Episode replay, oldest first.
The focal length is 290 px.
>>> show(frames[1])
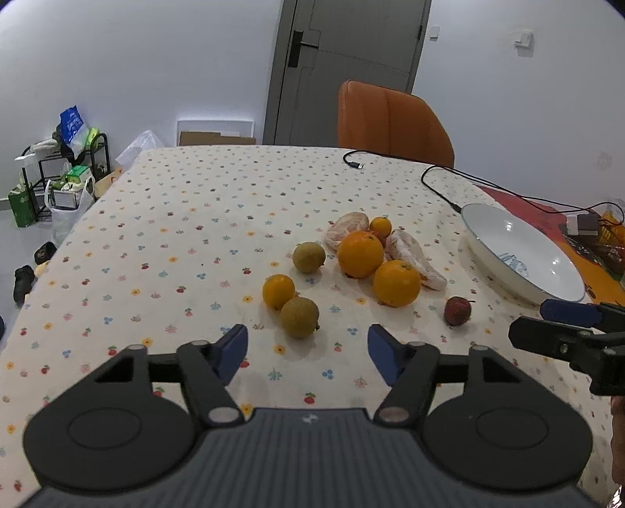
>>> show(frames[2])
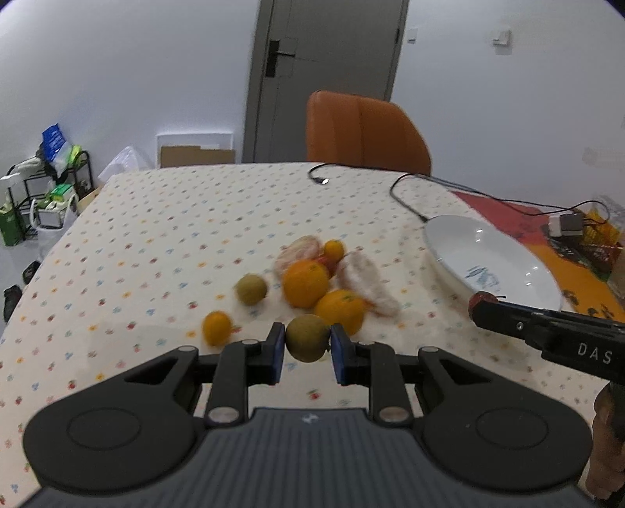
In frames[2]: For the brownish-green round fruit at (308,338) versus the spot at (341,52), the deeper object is the spot at (341,52).
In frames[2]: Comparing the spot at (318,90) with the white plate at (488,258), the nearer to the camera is the white plate at (488,258).
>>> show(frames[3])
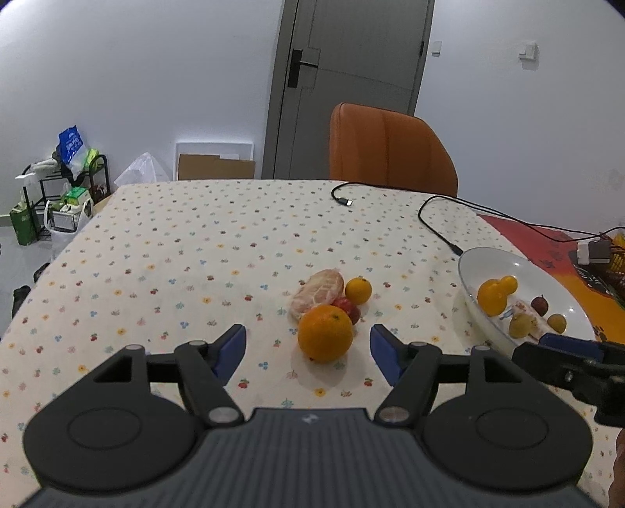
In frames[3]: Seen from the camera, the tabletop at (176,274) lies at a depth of 261 mm.
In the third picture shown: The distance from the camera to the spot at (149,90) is 1226 mm.
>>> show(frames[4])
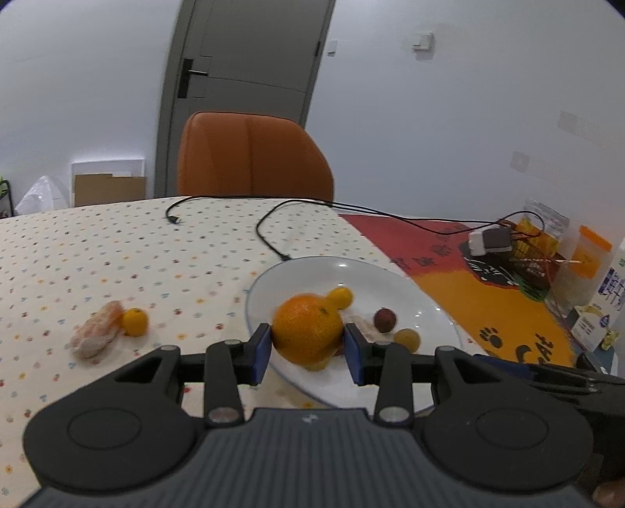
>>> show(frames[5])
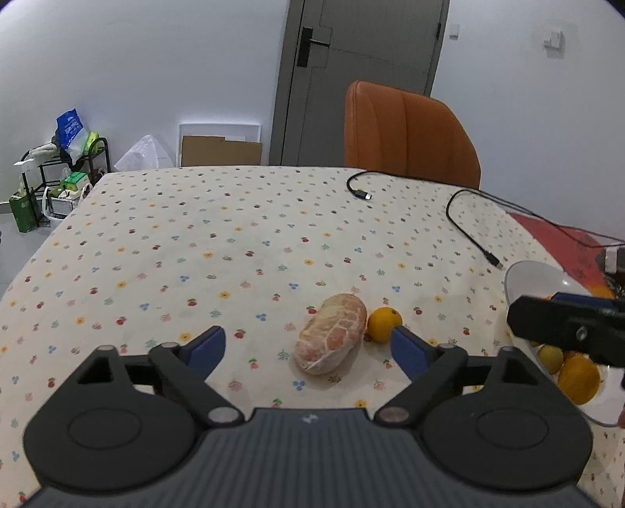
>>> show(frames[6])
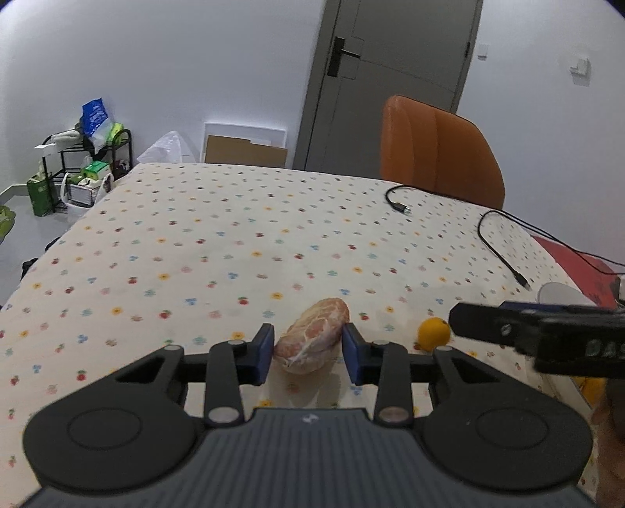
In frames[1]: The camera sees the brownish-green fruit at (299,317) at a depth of 182 mm.
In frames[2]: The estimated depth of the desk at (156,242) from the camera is 291 mm.
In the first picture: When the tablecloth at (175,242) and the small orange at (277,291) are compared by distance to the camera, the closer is the small orange.
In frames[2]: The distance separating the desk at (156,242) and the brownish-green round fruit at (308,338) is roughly 237 mm.
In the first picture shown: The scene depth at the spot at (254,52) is 1282 mm.
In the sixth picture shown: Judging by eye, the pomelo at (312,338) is 136 mm from the camera.
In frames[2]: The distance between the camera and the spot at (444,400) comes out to 61 mm.
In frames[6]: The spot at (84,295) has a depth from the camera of 167 mm.
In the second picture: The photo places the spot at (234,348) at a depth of 96 mm.
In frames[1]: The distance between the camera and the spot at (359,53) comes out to 1371 mm.
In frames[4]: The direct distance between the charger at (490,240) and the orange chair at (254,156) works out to 600 mm.
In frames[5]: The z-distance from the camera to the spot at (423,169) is 659 mm.
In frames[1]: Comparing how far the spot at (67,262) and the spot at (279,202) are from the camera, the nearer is the spot at (67,262).
